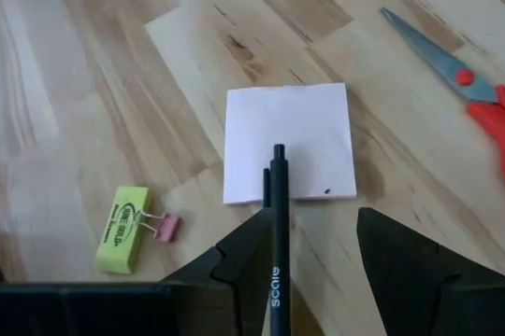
**Under 300 mm from my fingertips to the small pink clip seen at (167, 225)? True or false?**
True

**Under 200 mm from my fingertips to the yellow eraser seen at (122, 229)? True or false?**
True

